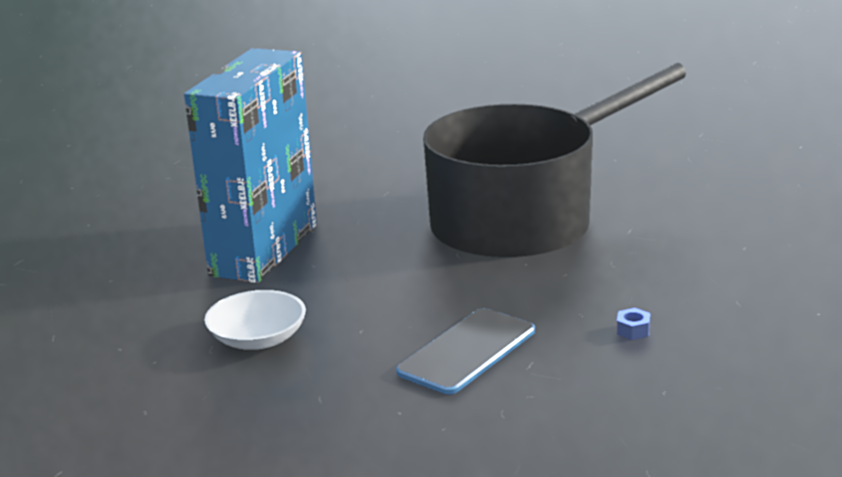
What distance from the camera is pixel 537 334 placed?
136.2 cm

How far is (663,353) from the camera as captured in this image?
4.321 feet

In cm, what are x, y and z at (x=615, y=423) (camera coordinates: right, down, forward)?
(17.8, 17.0, 121.0)

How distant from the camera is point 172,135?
1927 millimetres

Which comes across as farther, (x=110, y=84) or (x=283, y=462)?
(x=110, y=84)

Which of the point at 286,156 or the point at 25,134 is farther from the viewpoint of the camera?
the point at 25,134

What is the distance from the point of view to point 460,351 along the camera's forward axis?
1.323 metres

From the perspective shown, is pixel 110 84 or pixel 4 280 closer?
pixel 4 280

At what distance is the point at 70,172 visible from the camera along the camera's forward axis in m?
1.818

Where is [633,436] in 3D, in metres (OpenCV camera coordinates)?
(0.192, 0.178, 1.191)

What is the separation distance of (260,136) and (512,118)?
35.3 cm

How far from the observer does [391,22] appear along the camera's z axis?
93.98 inches

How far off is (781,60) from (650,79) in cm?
54.5

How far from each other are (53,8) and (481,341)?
1.567 metres

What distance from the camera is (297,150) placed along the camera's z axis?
1551 mm

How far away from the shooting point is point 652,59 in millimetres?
2133

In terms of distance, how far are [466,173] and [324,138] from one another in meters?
0.445

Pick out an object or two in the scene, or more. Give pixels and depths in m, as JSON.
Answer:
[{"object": "nut", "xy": [632, 324], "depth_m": 1.337}, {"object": "bowl", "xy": [255, 319], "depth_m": 1.409}]
